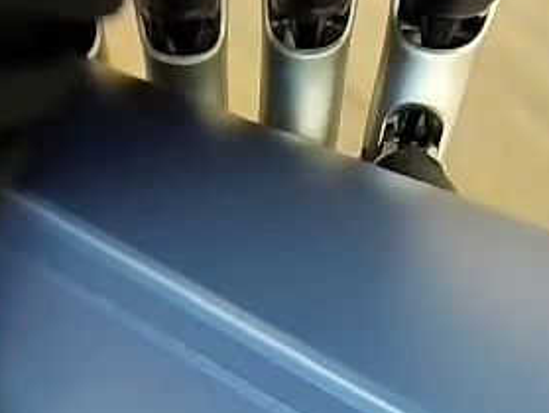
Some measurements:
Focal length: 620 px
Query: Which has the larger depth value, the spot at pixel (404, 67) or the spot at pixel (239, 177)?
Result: the spot at pixel (404, 67)
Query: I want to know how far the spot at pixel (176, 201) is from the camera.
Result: 77 mm
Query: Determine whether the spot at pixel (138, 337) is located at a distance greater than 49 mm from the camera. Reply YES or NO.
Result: YES
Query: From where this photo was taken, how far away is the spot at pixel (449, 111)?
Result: 125 mm
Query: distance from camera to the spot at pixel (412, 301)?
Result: 75 mm
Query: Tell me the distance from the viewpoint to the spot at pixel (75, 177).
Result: 75 mm
